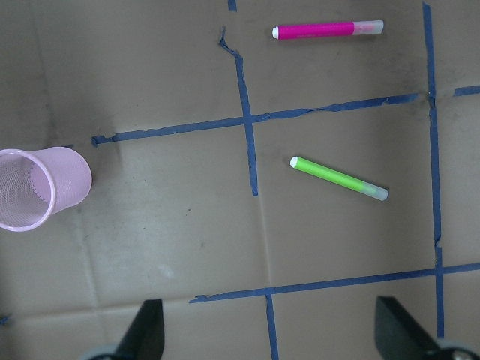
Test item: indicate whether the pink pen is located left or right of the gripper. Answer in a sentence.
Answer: Horizontally, the pink pen is offset from the gripper to the right.
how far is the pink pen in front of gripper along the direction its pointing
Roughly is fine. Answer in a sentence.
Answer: The forward distance from the fingertips along the approach axis to the pink pen is 284 millimeters.
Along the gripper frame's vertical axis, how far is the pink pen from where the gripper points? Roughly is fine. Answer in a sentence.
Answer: For the arm to point straight at the pink pen, its up/down shift in the gripper's own frame is 217 millimeters up.
